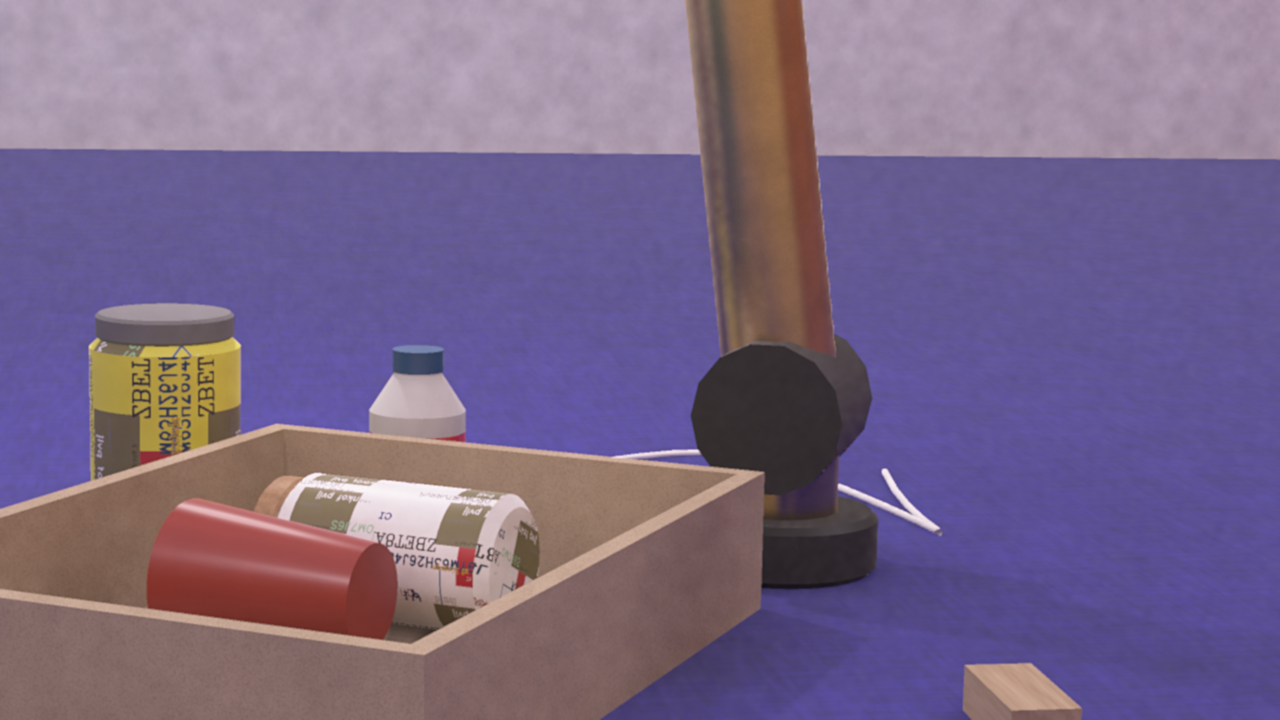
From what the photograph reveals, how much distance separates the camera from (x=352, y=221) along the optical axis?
3359 mm

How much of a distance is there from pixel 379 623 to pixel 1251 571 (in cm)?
54.6

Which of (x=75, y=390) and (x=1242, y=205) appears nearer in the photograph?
(x=75, y=390)

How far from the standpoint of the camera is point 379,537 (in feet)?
4.011

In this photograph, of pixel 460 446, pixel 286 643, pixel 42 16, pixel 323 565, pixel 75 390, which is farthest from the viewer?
pixel 42 16

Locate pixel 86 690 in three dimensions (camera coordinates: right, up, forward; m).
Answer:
(-0.227, -0.136, 1.001)

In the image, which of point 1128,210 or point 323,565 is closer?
point 323,565

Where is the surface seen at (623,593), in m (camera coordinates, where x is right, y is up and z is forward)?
(-0.008, -0.108, 1.128)

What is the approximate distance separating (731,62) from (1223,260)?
188.8 cm

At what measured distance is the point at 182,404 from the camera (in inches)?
54.92

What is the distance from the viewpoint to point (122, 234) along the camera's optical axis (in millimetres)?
3129

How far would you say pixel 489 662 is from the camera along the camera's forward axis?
3.266ft

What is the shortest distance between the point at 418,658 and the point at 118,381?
20.15 inches

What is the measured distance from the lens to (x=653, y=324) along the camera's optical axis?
2.407 m

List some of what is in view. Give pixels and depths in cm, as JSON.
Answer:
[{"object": "block", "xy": [1014, 694], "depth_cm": 109.0}]

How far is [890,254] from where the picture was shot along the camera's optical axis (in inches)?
121.55

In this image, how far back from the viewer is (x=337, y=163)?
14.432 ft

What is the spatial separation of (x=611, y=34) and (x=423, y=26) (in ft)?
1.209
